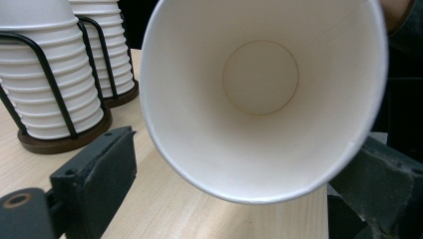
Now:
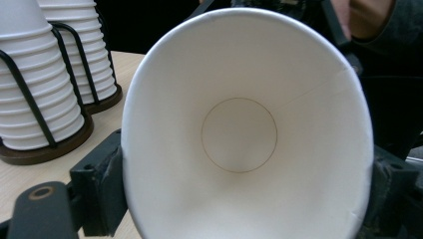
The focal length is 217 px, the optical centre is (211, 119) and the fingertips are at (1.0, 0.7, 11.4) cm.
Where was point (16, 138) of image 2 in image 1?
[40, 128]
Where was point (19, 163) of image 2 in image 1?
[41, 152]
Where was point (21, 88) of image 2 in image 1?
[48, 78]
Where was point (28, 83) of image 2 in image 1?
[54, 73]
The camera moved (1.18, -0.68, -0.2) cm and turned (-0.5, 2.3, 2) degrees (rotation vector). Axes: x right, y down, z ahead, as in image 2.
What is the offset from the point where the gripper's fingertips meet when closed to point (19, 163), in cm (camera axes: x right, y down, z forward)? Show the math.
Match in image 1: (41, 152)
Lens distortion: small
Corrected for the turn = (41, 152) rotated by (0.5, -2.3, -2) degrees = (28, 157)
Disparity in x = 28 - 19 = 9 px, too small to triangulate
Estimated depth ≈ 23.8 cm
Right of the camera ≈ -21.3 cm
Down from the camera ≈ 4.9 cm
Offset = (right, down, depth) - fingertips = (-21.3, 4.9, 23.8) - (1.0, 0.7, 11.4) = (-22.3, 4.2, 12.4) cm
Between the fingers? no
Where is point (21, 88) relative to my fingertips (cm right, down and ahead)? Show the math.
Match in image 1: (48, 78)
Lens distortion: small
Corrected for the turn = (48, 78) rotated by (0.5, -2.3, -2) degrees = (32, 81)
Disparity in x = 32 - 21 = 11 px
Pixels from centre = 32 - 211 = -179 px
Depth = (focal length × move right - pixels from centre × move ahead) / disparity = (217 × 1.18 - (-179) × (-0.2)) / 11 = (256.06 - 35.8) / 11 = 220.26 / 11 = 20.0 cm
Right of the camera ≈ -17.7 cm
Down from the camera ≈ -3.0 cm
Offset = (right, down, depth) - fingertips = (-17.7, -3.0, 20.0) - (1.0, 0.7, 11.4) = (-18.7, -3.7, 8.6) cm
Between the fingers? no
